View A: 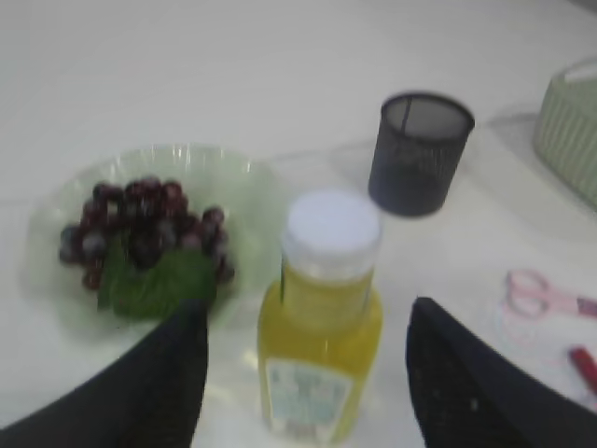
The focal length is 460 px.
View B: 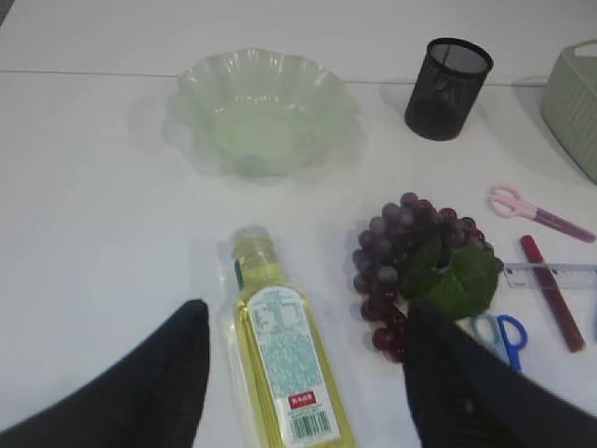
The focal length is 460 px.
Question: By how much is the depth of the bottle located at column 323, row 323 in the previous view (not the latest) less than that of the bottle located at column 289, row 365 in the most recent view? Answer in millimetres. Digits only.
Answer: 138

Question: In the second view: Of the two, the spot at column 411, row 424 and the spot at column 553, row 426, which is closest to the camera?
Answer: spot at column 553, row 426

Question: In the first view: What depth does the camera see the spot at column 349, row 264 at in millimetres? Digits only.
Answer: 171

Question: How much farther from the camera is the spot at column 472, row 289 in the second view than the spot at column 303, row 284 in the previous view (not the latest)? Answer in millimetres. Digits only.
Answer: 231

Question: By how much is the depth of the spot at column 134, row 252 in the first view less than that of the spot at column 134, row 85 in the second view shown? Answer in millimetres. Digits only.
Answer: 255

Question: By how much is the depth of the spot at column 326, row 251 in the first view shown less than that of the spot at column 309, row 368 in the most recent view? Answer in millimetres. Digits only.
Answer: 168

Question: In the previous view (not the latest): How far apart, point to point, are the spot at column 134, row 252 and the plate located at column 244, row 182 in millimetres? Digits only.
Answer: 125

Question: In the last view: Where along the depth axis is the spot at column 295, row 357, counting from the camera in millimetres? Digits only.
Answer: 340

